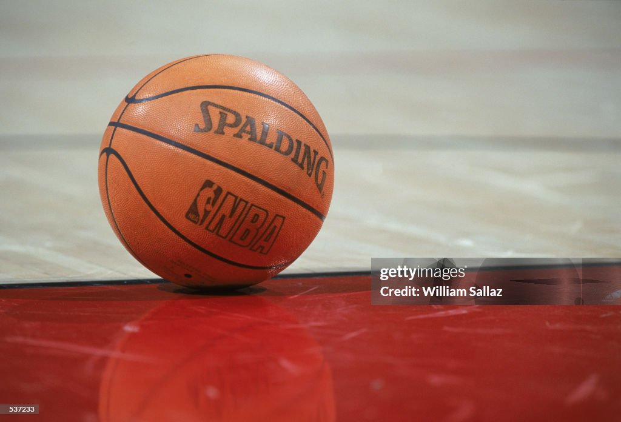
> So how far away from us is the spalding logo @ (267,139) in this picture?
90.6 cm.
> How far does the camera sit from the basketball @ (215,172)?
88.8 cm.
> Estimate the true distance between the spalding logo @ (267,139) and the nba logo @ (204,202).
9.0 cm.
> does the nba logo @ (204,202) exceed 46 cm in distance from the camera
Yes or no?
Yes.
> What is the true 3D distance from the point at (161,120) to the basketball @ (215,172)?
7.7 cm.
